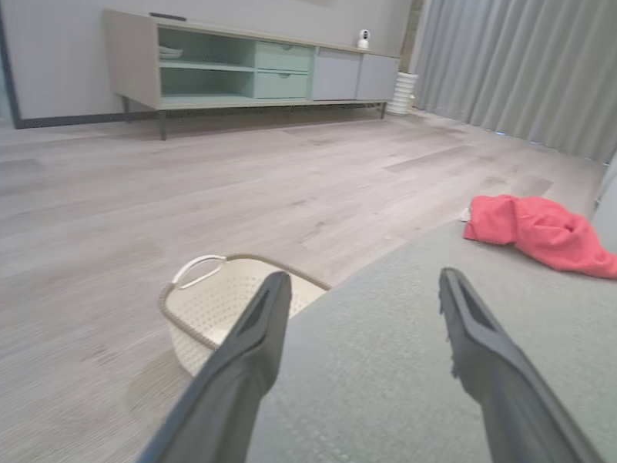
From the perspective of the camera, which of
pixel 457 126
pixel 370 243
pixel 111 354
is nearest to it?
pixel 111 354

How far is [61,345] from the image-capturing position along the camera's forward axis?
0.73 metres

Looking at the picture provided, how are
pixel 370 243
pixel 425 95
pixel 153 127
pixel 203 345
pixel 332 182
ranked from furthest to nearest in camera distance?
pixel 425 95 > pixel 153 127 > pixel 332 182 > pixel 370 243 > pixel 203 345

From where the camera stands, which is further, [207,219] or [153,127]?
[153,127]

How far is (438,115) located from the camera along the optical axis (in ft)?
12.82

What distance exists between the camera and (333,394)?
0.26 metres

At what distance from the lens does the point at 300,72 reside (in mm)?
2313

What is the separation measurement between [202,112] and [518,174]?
2.00 m

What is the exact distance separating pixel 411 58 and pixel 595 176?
192.1 centimetres

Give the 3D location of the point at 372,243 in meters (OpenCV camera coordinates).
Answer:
(0.210, 0.038, 1.215)

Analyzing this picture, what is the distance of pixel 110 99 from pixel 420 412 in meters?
2.18

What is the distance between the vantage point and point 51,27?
1.72 m

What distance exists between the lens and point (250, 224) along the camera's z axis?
1246 mm

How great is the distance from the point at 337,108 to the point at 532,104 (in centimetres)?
183.3

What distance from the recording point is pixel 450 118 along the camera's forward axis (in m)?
3.83

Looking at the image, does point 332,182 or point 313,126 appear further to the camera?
point 313,126

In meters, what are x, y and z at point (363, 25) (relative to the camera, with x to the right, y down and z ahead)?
(0.452, -1.668, 3.063)

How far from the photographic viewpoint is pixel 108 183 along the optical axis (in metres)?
1.40

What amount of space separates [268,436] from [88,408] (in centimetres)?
50.6

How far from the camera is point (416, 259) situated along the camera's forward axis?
16.76 inches

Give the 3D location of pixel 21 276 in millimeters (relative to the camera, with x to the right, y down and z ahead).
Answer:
(-632, 100, 904)

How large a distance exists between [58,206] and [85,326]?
586mm

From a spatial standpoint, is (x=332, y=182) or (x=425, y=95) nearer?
(x=332, y=182)
